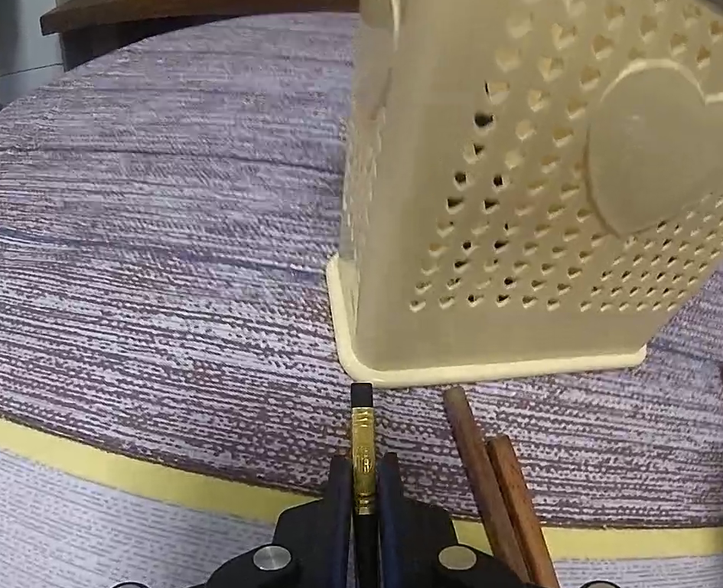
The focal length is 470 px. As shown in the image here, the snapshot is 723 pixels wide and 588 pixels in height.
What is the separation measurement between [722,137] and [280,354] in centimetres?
14.8

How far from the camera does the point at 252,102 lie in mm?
280

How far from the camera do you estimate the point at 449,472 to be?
5.30 inches

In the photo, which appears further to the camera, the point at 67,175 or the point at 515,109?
the point at 67,175

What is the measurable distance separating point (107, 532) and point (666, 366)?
0.736 ft

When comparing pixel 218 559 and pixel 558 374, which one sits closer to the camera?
pixel 218 559

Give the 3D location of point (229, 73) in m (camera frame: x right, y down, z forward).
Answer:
(-0.096, -0.165, 0.313)

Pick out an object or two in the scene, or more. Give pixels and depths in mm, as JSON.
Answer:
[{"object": "black chopstick", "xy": [362, 440], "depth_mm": 125}, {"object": "cloth", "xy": [96, 218], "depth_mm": 190}]

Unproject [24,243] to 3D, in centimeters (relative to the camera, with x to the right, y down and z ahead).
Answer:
(-15.6, -2.8, 17.7)

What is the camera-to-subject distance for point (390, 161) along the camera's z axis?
9.6 cm

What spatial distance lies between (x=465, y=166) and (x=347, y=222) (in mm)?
64

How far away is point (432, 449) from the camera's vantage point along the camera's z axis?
0.457 ft

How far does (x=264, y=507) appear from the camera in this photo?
119mm

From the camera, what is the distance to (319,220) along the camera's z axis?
0.673 feet

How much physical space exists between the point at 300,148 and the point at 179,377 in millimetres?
150

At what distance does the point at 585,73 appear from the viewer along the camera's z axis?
77 mm

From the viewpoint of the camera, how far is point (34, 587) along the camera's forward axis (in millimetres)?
88

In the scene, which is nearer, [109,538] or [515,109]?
[515,109]
